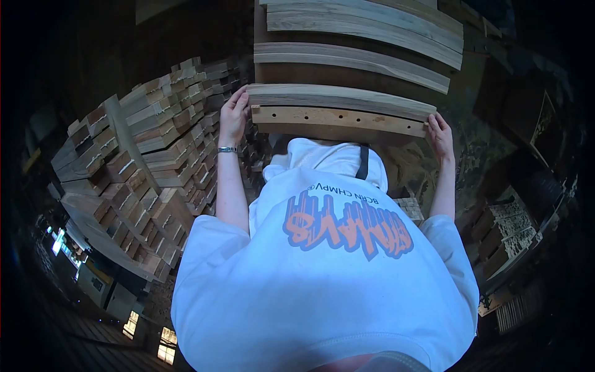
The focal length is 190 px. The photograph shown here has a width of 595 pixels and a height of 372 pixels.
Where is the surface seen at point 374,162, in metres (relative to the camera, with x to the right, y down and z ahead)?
(0.180, -0.064, 0.445)

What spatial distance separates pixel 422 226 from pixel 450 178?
0.150 metres

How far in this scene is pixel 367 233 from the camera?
8.94 inches

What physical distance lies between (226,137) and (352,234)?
1.099 ft

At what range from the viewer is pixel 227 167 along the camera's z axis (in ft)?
1.318

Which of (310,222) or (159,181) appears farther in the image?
(159,181)

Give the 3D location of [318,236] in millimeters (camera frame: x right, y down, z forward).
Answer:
(20, 56, 219)

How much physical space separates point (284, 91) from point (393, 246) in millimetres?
365

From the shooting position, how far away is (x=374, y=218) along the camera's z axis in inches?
9.91

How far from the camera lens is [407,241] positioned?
0.226m

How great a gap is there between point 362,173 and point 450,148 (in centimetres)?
26.1

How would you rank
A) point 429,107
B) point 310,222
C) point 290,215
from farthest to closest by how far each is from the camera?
point 429,107 → point 290,215 → point 310,222

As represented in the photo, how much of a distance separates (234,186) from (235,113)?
0.540 ft

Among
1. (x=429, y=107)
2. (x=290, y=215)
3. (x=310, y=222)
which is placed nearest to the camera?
(x=310, y=222)

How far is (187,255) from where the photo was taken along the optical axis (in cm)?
25.8

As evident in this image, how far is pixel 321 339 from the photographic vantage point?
5.07 inches

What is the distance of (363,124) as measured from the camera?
0.422 metres

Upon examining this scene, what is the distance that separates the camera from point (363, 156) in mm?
429

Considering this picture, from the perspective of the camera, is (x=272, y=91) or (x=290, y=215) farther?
(x=272, y=91)

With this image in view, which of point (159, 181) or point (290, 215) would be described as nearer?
point (290, 215)

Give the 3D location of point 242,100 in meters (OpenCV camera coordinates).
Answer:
(-0.135, -0.198, 0.384)

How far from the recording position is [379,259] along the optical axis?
20.0 cm

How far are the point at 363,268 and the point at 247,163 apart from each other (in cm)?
59.2
